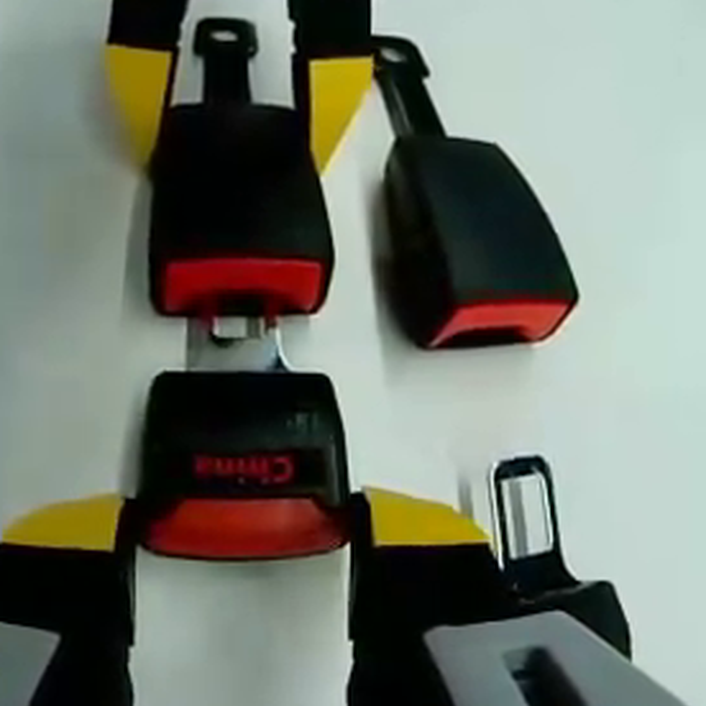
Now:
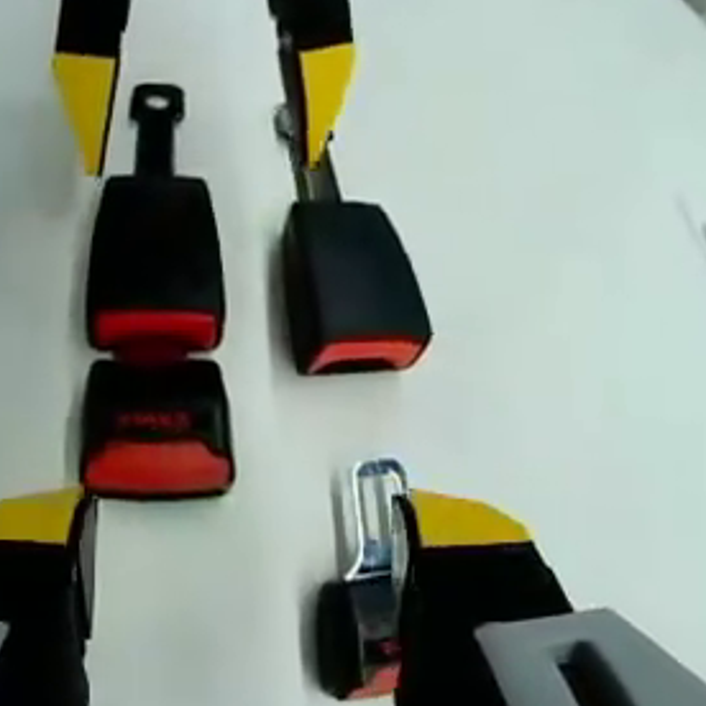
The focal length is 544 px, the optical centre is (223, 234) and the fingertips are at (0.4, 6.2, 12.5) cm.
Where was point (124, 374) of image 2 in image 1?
[198, 384]
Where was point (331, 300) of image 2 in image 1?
[457, 252]
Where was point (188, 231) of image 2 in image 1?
[278, 158]
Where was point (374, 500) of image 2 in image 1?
[515, 507]
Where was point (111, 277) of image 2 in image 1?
[181, 218]
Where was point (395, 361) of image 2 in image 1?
[531, 332]
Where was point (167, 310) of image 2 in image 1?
[255, 256]
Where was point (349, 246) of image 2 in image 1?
[470, 189]
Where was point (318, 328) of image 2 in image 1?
[445, 287]
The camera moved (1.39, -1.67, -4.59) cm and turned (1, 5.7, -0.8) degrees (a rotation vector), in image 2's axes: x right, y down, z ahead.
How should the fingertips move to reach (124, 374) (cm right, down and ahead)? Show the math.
In image 1: (198, 384)
Lens distortion: too large to triangulate
Depth by eye ≈ 17.6 cm
Right of the camera ≈ -3.3 cm
Down from the camera ≈ 4.7 cm
From the fingertips = (right, down, depth) - fingertips = (-3.3, 4.7, 17.6) - (0.4, 6.2, 12.5) = (-3.7, -1.5, 5.1) cm
Between the fingers? no
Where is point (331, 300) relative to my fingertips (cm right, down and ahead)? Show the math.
In image 1: (457, 252)
Lens distortion: too large to triangulate
Depth by eye ≈ 20.0 cm
Right of the camera = (x - centre x) * depth / focal length = (331 - 223) * 20.0 / 544 = 4.0 cm
Down from the camera = (y - centre y) * depth / focal length = (300 - 234) * 20.0 / 544 = 2.4 cm
From the fingertips = (right, down, depth) - fingertips = (4.0, 2.4, 20.0) - (0.4, 6.2, 12.5) = (3.6, -3.8, 7.5) cm
Between the fingers? no
